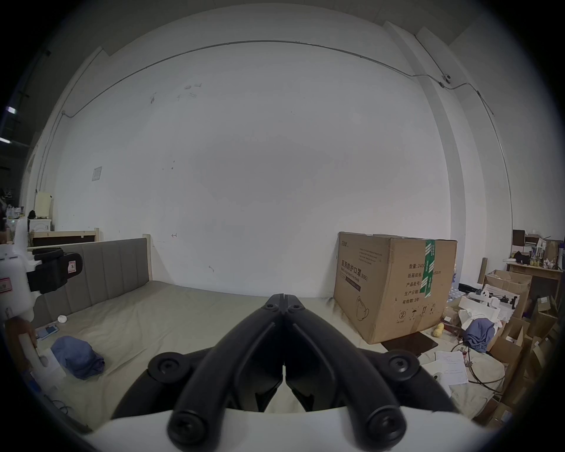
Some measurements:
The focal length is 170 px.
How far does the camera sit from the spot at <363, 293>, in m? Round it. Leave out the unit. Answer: 0.74
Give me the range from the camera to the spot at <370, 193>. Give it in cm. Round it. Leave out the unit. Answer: 119
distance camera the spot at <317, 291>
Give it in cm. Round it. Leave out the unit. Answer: 119
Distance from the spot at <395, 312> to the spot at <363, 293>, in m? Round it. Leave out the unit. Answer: 0.20
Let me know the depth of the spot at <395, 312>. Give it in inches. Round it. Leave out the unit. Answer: 23
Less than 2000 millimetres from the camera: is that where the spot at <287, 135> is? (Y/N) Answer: Y
